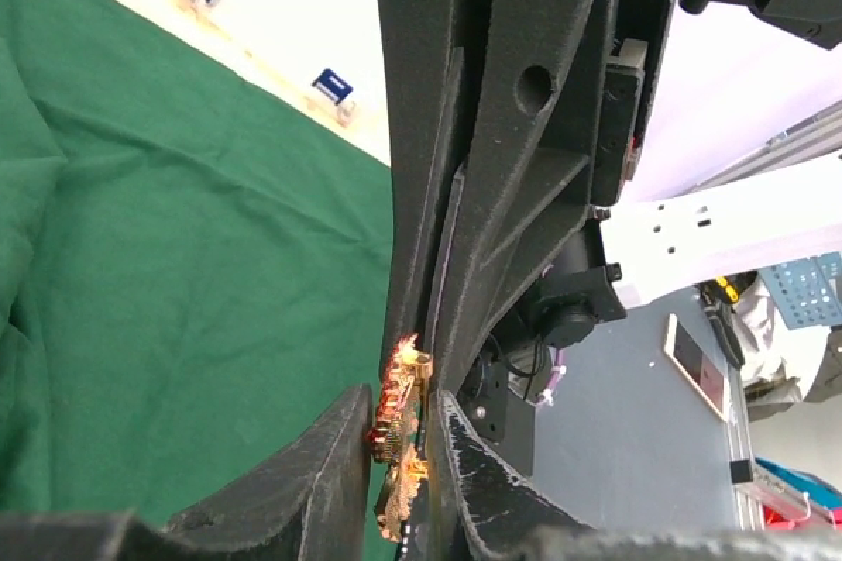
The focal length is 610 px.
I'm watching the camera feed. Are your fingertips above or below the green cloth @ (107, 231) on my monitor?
below
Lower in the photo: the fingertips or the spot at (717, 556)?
the spot at (717, 556)
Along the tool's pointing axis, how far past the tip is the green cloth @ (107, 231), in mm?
182
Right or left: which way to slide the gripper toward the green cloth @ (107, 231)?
left
